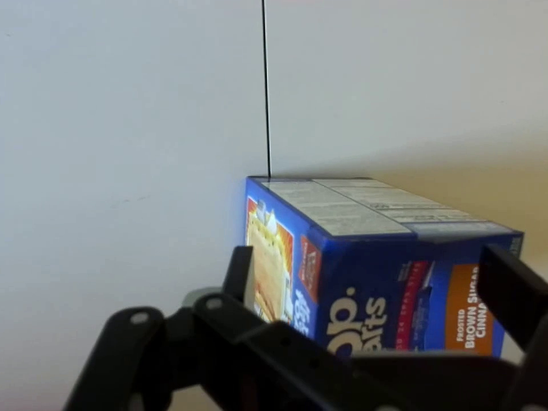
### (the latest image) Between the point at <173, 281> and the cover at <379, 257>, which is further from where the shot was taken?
the point at <173, 281>

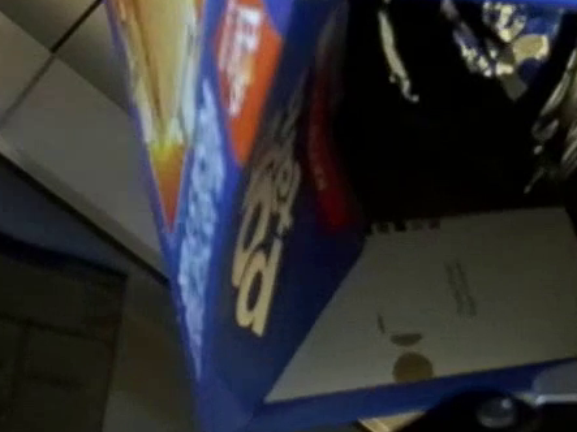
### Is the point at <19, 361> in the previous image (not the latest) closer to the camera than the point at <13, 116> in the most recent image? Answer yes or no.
yes

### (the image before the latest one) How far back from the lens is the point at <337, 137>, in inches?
11.3 inches

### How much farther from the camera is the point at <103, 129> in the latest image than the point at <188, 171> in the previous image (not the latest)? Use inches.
2.5 inches

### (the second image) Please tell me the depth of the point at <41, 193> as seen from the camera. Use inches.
12.2 inches

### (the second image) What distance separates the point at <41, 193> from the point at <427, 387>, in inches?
7.2 inches

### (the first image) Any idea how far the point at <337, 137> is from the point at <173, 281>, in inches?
5.8 inches

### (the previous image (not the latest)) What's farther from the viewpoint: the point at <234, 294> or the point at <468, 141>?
the point at <468, 141>

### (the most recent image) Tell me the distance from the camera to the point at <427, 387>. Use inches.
6.2 inches

